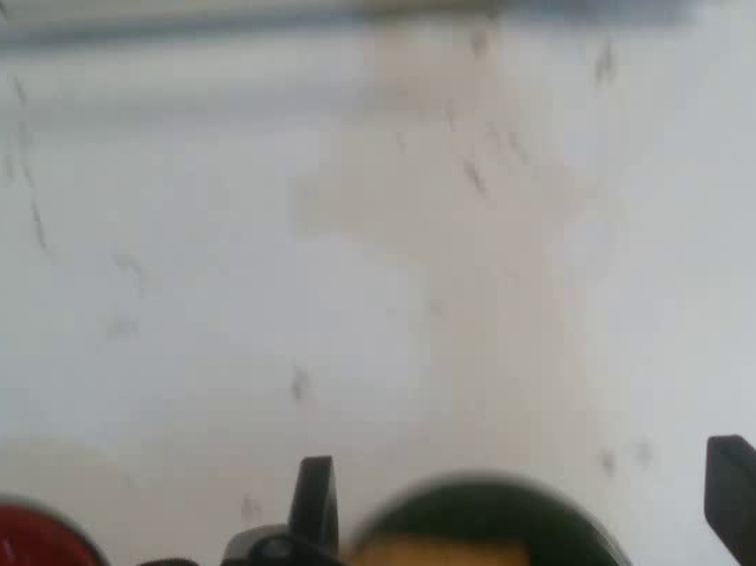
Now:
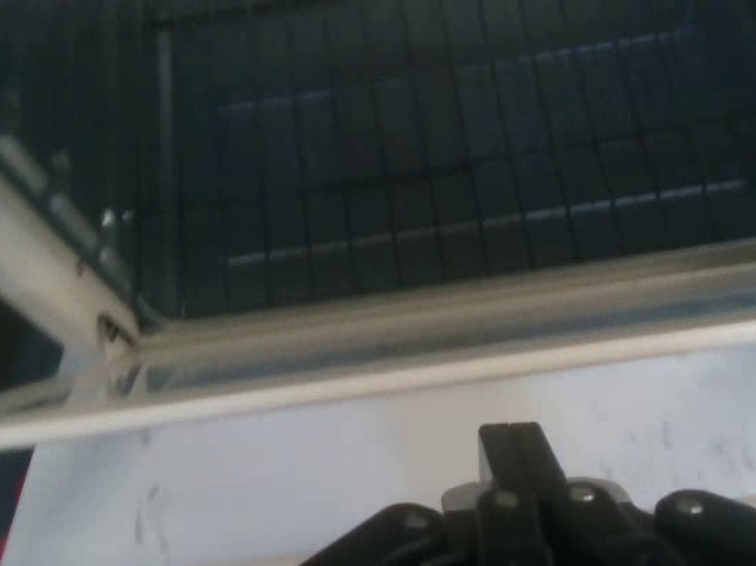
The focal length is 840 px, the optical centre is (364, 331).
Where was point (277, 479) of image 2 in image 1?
[134, 128]
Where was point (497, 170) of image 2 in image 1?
out of view
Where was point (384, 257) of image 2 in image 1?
out of view
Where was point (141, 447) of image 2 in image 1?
[24, 97]
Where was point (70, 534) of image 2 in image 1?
out of view
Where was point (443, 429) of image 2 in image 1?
[274, 99]
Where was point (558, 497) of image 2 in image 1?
on the gripper
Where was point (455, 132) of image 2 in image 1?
out of view
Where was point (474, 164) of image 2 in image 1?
out of view
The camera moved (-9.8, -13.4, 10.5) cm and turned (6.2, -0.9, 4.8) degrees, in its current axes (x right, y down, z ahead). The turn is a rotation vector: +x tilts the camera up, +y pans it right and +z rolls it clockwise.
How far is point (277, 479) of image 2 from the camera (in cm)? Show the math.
In image 1: (134, 128)
Lens distortion: small
With the camera's turn undone = (134, 128) rotated by (-6.2, 0.9, -4.8) degrees = (140, 241)
Disparity in y = 241 - 479 = -238 px
Pixels from centre = 241 - 331 = -90 px
Depth = (focal length × move down - pixels from centre × move ahead) / disparity = (840 × (-13.4) - (-90) × 10.5) / (-238) = (-11256 - (-945)) / (-238) = -10311 / (-238) = 43.3 cm
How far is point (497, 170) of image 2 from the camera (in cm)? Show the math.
In image 1: out of view, so can't triangulate
Estimated depth ≈ 47.9 cm
